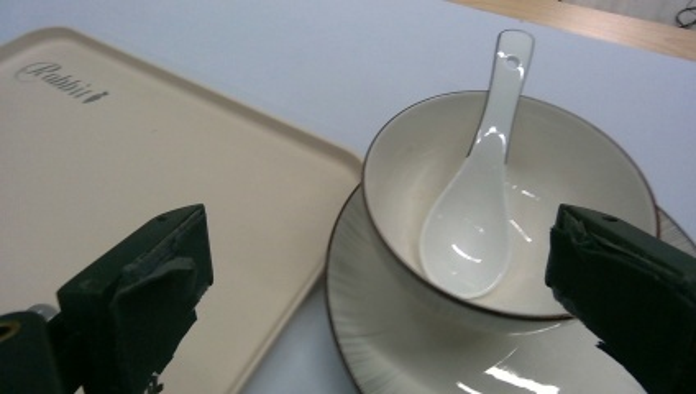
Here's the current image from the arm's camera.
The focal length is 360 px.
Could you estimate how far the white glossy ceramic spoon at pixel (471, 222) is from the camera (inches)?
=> Around 7.2 inches.
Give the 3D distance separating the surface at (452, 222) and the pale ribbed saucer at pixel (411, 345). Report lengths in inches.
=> Around 2.5 inches.
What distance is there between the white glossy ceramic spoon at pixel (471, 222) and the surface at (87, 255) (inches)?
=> Around 8.8 inches.
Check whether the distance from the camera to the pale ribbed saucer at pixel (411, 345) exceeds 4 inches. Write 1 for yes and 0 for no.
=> 1
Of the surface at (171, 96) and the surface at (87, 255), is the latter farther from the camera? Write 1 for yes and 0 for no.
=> 0
